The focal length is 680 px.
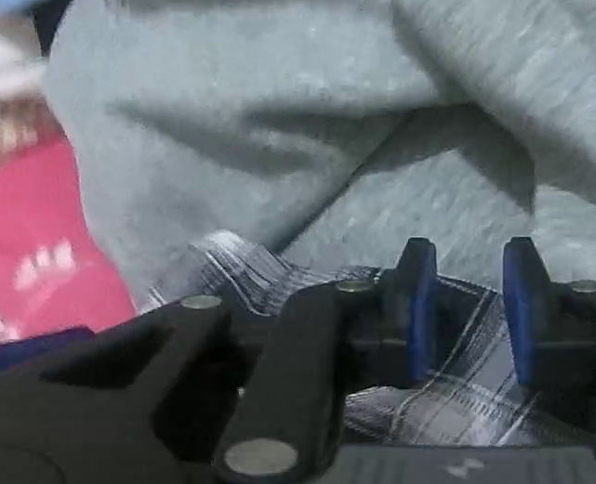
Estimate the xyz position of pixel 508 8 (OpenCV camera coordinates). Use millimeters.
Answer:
(51, -57, 157)

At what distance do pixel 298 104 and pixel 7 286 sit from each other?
215mm

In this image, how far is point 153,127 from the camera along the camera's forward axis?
0.855 ft

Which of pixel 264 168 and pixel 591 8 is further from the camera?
pixel 264 168

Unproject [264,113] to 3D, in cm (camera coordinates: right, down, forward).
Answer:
(-1.1, -4.0, 22.1)

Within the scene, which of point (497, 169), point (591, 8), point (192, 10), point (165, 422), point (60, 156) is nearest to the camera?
point (165, 422)

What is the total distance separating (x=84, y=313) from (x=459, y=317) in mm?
181

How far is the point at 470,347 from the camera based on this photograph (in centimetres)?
20.6

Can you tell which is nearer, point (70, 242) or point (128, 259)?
point (128, 259)

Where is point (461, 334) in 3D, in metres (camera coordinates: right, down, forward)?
(0.049, 0.029, 0.208)

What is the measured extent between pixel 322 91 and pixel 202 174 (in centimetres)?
6.4

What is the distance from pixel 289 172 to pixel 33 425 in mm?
175

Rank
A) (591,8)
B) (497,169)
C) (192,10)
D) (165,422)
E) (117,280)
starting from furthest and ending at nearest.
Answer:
(117,280)
(192,10)
(497,169)
(591,8)
(165,422)

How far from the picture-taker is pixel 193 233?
254mm

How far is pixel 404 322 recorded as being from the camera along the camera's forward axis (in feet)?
0.325

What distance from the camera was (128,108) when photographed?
267 millimetres

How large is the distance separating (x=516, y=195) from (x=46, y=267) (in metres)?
0.240

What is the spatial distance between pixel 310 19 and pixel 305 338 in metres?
0.158

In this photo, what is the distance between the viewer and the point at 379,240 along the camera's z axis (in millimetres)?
227

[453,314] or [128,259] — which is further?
[128,259]

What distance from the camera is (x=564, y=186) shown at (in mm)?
173

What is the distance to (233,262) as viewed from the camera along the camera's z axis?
0.788ft

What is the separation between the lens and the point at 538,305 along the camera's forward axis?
100mm
